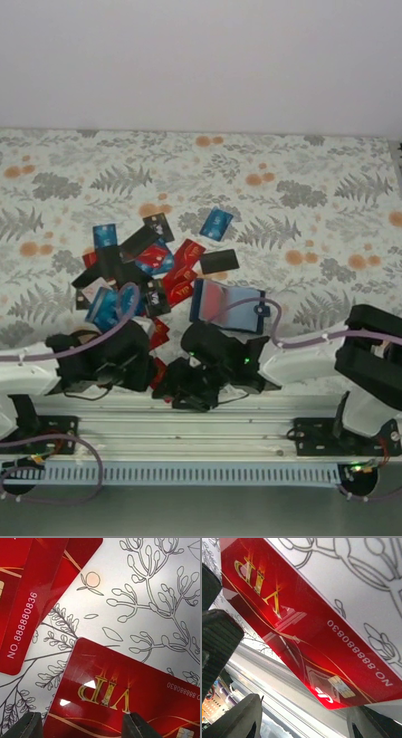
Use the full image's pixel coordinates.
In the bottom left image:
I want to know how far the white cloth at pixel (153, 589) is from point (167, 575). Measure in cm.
Measured in 3D, the distance from the white cloth at pixel (153, 589) to point (167, 575) is 1.1 centimeters.

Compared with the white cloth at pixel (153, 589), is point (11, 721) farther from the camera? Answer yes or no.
No.

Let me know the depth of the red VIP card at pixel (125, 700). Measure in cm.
The distance from the camera to the red VIP card at pixel (125, 700) is 11.4 centimeters.

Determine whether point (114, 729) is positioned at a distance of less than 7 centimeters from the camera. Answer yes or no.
No.

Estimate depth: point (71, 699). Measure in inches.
Looking through the camera, point (71, 699) is about 4.0 inches away.

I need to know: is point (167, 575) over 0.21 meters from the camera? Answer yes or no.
No.

